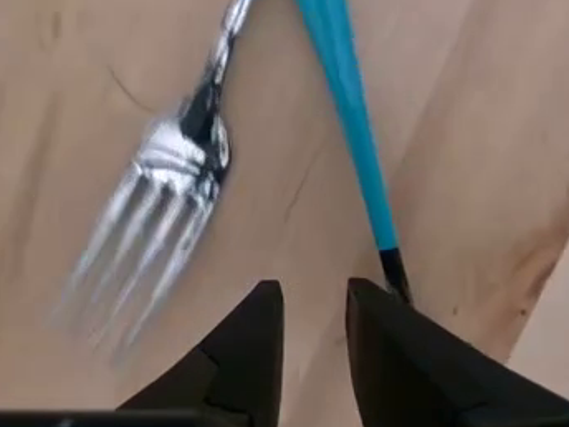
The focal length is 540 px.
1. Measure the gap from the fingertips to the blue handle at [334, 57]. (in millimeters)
52 millimeters
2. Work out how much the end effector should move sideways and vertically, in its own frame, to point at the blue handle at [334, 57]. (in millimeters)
4 millimeters to the right; 45 millimeters up
